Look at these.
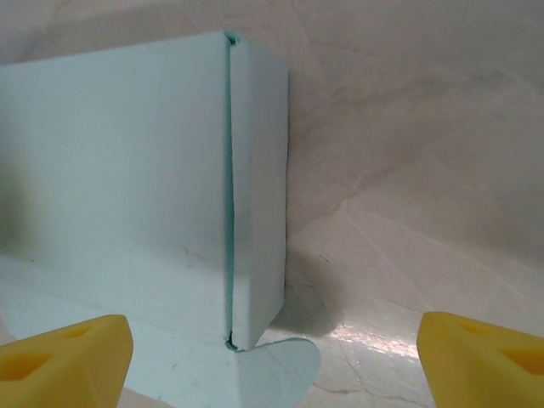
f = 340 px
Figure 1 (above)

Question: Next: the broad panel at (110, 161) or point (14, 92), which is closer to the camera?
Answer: It's the broad panel at (110, 161).

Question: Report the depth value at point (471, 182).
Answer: That's 4.5 inches.

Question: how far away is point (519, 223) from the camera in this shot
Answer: Close to 4.4 inches.

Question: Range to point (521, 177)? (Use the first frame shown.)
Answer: Looks like 4.3 inches.

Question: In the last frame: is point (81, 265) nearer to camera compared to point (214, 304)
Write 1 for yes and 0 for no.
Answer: 0

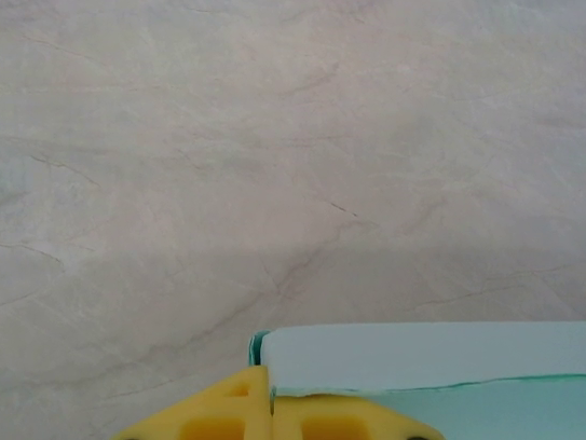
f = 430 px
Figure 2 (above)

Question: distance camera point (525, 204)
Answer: I'd estimate 11.0 inches.

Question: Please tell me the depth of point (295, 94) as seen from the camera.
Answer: It's roughly 12.4 inches from the lens.

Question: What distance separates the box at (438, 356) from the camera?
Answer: The camera is 3.9 inches from the box at (438, 356).

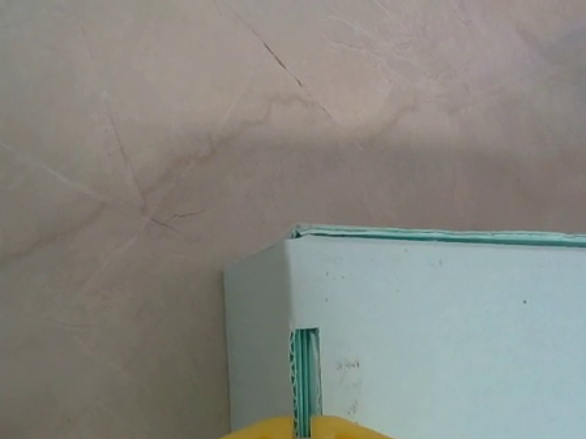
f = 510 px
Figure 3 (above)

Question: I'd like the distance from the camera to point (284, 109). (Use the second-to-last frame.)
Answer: About 12.0 inches from the camera.

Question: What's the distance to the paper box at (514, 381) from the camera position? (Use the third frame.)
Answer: About 4.6 inches.

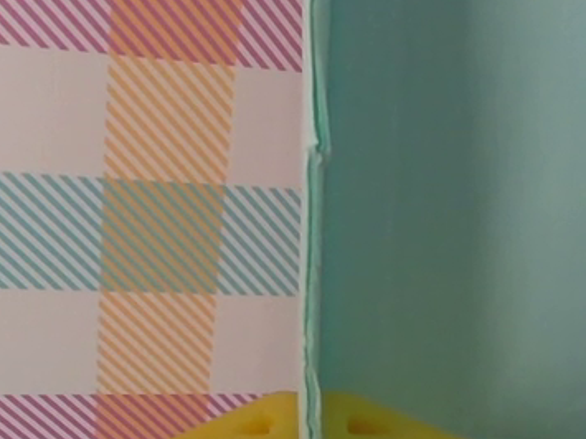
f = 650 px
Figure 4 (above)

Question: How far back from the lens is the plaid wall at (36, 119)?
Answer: About 17.5 inches from the camera.

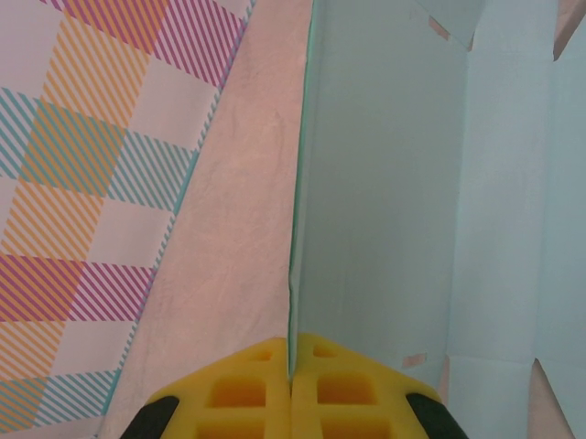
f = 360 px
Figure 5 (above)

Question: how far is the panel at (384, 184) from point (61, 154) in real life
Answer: 14.8 inches

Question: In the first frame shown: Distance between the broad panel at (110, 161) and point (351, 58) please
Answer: I get 3.9 inches.

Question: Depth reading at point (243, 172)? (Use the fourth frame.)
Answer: 18.9 inches from the camera.

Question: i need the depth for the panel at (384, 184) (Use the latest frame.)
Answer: 5.9 inches or so.

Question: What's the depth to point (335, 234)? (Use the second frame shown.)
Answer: It's roughly 9.8 inches from the lens.

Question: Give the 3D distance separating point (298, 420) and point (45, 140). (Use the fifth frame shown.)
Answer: The distance is about 16.7 inches.

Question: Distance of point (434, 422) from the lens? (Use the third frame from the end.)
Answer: The depth is 4.2 inches.

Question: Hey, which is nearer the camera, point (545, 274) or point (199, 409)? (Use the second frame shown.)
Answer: Should be point (199, 409).

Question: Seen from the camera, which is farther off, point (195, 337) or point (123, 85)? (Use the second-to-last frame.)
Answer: The farther one is point (195, 337).

